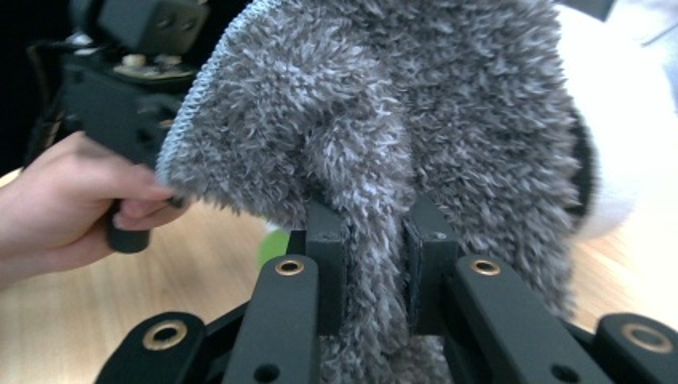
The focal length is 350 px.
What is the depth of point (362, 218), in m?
0.082
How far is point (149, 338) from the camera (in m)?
0.055
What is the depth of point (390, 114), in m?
0.086
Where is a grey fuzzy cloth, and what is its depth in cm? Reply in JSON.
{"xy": [368, 100], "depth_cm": 8.5}
